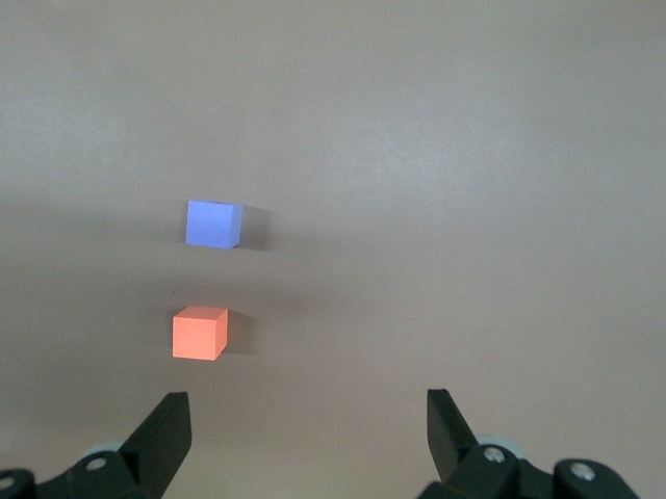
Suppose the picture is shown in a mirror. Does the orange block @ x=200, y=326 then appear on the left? no
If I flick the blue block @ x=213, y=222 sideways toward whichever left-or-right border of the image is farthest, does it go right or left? right
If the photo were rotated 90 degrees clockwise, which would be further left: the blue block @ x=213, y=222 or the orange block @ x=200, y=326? the orange block
